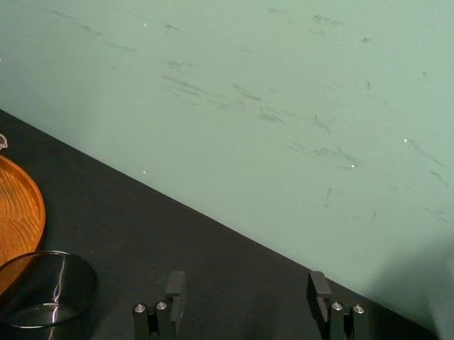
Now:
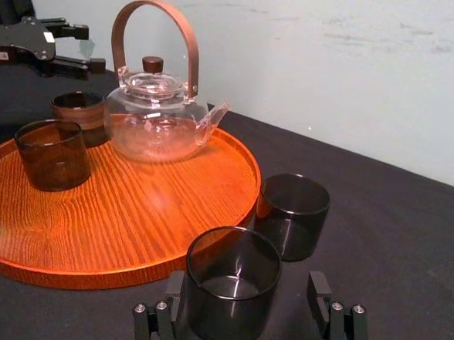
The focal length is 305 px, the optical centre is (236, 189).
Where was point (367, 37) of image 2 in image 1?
[203, 88]
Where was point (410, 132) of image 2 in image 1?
[240, 193]
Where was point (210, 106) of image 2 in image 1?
[28, 128]
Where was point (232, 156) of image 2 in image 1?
[22, 202]
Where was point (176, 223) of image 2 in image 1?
out of view
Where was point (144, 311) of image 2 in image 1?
on the gripper
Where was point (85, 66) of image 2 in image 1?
out of view
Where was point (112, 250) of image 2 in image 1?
out of view
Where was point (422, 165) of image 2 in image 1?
[250, 226]
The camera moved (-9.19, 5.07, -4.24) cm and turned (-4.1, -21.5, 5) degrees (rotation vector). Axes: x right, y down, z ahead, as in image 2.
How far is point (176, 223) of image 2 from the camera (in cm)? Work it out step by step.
Match in image 1: out of view, so can't triangulate
Estimated depth ≈ 31.0 cm
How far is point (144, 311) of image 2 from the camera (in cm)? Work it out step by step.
Match in image 1: it moves with the camera, so can't triangulate
Estimated depth ≈ 14.9 cm
